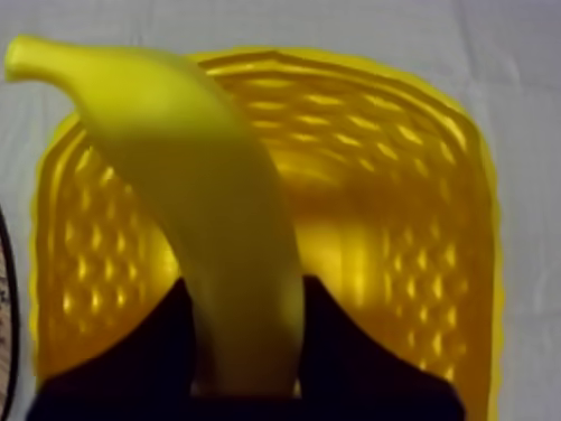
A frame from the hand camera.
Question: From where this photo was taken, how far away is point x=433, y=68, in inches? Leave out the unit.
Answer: 11.3

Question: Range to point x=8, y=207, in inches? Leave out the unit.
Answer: 9.7

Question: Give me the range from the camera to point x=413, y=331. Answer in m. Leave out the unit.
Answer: 0.215

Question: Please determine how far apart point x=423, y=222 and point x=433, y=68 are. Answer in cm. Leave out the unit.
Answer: 13.5

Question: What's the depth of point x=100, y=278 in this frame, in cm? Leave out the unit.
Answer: 19.1

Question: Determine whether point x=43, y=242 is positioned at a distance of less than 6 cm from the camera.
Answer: no

